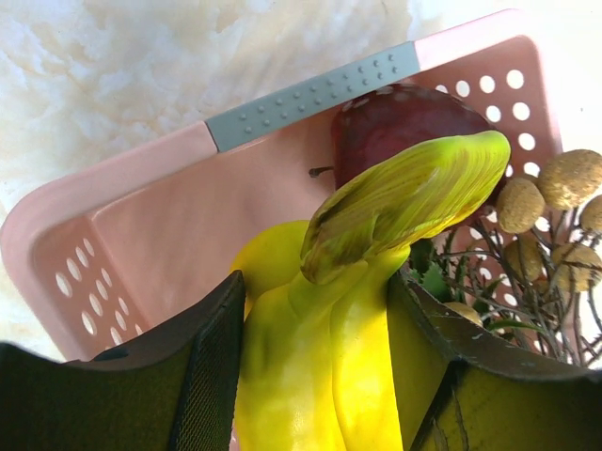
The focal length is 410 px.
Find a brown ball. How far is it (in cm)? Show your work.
Position in the image: (574, 173)
Edge pixels: (561, 154), (585, 200)
Span in the image = √((585 − 561)² + (200 − 154)²) = 52 px
Physical span ≈ 2.1 cm
Distance = focal length × physical span ÷ span in the image = 410 × 2.1 ÷ 52 = 16.6 cm
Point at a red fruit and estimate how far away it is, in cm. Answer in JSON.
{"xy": [404, 115], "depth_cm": 17.1}
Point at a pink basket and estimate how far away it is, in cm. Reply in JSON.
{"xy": [122, 239], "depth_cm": 19.2}
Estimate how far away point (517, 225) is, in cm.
17.4
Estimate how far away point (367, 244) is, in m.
0.102
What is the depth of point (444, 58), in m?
0.150
